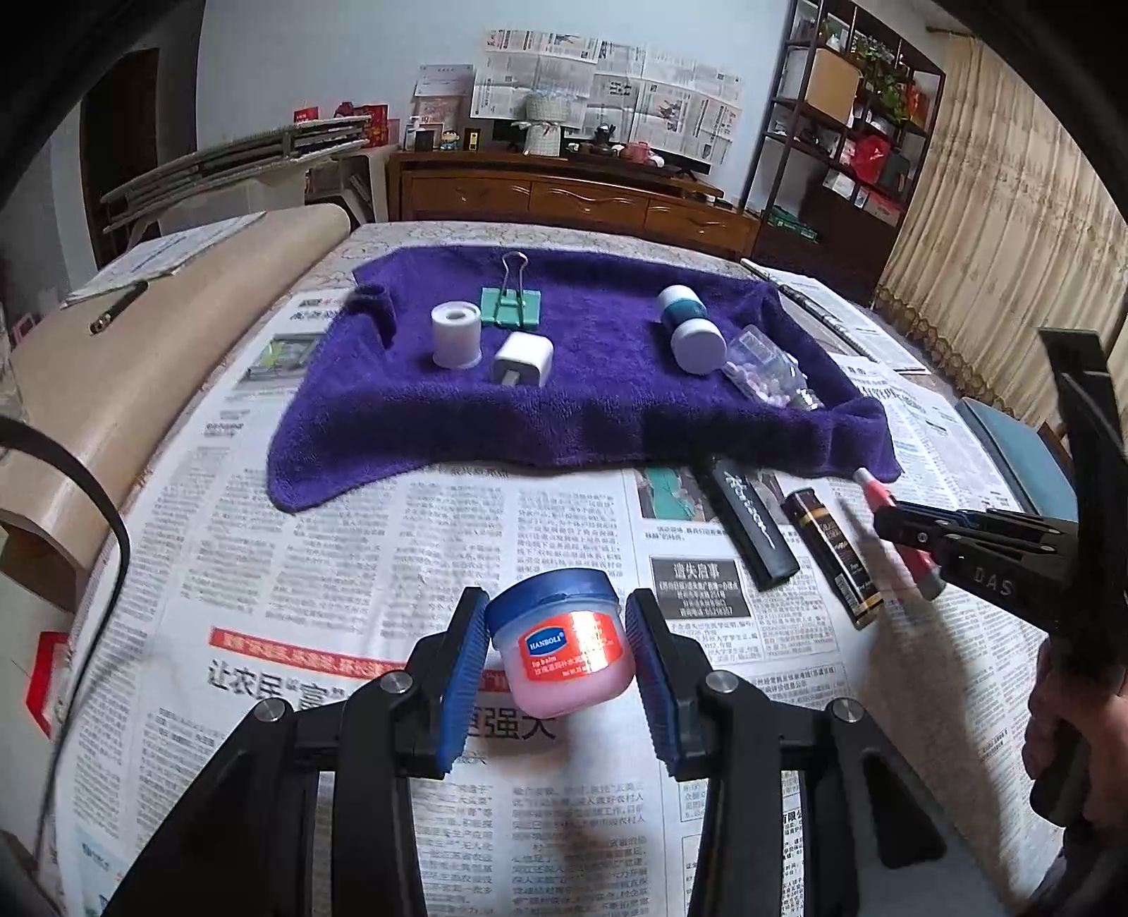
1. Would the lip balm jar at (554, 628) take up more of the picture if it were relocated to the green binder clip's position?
no
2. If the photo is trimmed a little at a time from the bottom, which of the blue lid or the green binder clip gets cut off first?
the blue lid
